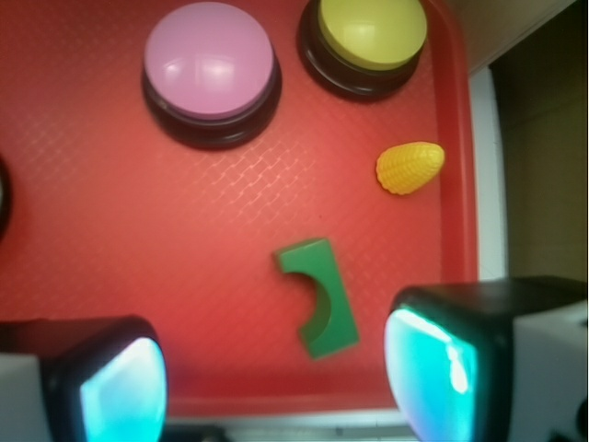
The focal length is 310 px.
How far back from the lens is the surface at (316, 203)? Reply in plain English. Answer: The camera sees the surface at (316, 203) at a depth of 7.8 in.
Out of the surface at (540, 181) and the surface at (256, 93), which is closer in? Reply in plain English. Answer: Between the surface at (540, 181) and the surface at (256, 93), the lens is nearest to the surface at (256, 93).
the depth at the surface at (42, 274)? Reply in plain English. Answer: In this image, the depth of the surface at (42, 274) is roughly 6.7 in.
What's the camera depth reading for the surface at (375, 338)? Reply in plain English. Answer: The estimated depth of the surface at (375, 338) from the camera is 7.7 in.
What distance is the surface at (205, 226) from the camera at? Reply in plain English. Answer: The estimated depth of the surface at (205, 226) from the camera is 7.4 in.
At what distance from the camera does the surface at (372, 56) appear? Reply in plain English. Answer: The surface at (372, 56) lies at roughly 7.1 in from the camera.
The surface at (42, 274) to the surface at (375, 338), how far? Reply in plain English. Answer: The surface at (42, 274) and the surface at (375, 338) sit about 8.2 in from each other.
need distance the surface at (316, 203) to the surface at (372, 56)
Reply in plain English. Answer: The vector from the surface at (316, 203) to the surface at (372, 56) has a length of 3.8 in.
